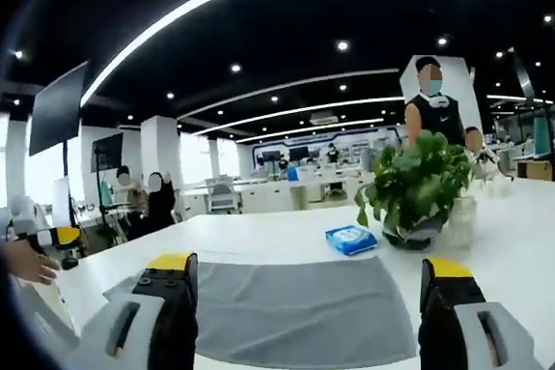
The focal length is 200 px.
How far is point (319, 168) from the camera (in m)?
3.534
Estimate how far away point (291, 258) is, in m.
0.560
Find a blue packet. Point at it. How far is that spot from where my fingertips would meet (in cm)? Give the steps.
Where the fingertips would meet: pixel (323, 246), depth ~ 12.8 cm
Blue packet: pixel (351, 240), depth ~ 55.8 cm
Ahead = object depth - fingertip depth = 55.8 - 12.8 = 43.0 cm
Right of the fingertips ~ 12.2 cm
Down from the fingertips ~ 16.9 cm
Distance = sqrt(ahead**2 + right**2 + down**2) = sqrt(43.0**2 + 12.2**2 + 16.9**2) = 47.8 cm
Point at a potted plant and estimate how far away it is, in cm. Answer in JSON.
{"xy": [416, 186], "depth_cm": 43.0}
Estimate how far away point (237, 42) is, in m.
2.449
